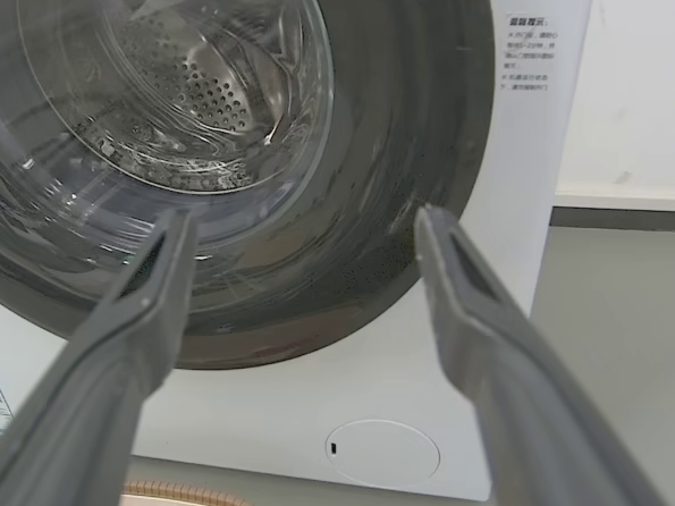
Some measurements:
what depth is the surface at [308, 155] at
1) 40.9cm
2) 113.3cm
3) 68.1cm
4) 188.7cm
1

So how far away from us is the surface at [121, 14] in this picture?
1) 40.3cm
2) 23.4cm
1

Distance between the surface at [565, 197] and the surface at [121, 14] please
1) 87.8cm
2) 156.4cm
1

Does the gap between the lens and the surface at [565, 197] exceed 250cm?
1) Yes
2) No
2

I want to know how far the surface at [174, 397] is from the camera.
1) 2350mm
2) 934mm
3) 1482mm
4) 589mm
4

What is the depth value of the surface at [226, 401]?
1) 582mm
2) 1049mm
1

